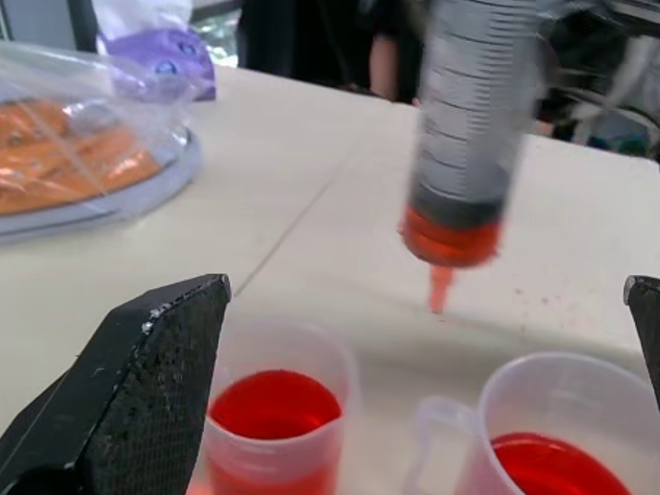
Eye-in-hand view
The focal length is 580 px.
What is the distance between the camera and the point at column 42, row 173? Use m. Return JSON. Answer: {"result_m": 0.455}
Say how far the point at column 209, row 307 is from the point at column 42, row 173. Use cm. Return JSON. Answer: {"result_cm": 42.0}
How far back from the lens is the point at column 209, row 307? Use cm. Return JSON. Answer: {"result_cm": 9.2}
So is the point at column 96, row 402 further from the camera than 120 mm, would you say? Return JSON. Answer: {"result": false}
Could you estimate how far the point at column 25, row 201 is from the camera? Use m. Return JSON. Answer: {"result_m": 0.444}
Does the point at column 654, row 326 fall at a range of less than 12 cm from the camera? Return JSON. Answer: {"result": true}
